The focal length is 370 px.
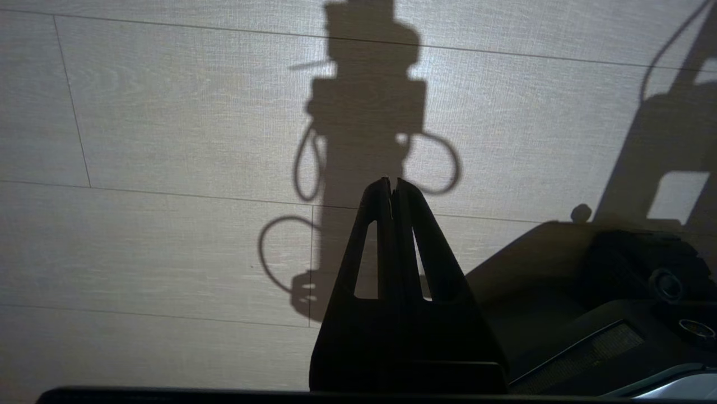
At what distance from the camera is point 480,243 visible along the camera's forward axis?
482 mm

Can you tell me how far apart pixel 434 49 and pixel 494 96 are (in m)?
0.088

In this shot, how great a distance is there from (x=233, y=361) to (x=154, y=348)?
0.125 metres

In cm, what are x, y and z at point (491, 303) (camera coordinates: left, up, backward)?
(-18.7, -13.7, -51.3)

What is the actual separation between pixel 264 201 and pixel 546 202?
358 millimetres

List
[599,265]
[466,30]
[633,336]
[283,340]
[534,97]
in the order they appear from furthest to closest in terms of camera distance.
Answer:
[283,340], [599,265], [534,97], [466,30], [633,336]

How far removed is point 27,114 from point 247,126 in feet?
0.865

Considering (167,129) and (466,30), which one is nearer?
(466,30)

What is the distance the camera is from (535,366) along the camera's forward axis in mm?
319

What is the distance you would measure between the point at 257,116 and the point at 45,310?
0.453 meters

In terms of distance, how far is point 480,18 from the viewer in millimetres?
383

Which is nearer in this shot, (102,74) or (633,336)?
(633,336)

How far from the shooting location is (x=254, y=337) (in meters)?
0.550

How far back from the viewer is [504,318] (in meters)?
0.473

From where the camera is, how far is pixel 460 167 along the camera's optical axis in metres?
0.445

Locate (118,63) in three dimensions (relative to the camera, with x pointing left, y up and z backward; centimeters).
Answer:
(26.9, 16.0, -40.5)

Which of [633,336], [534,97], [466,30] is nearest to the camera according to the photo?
[633,336]

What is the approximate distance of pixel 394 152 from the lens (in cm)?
43.9

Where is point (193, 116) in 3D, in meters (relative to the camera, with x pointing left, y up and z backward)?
(0.194, 0.104, -0.425)

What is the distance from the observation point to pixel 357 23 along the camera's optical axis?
1.269 feet

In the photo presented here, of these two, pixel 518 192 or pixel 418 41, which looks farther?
pixel 518 192

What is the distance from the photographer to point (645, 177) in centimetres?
44.5

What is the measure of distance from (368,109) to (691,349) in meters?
0.352
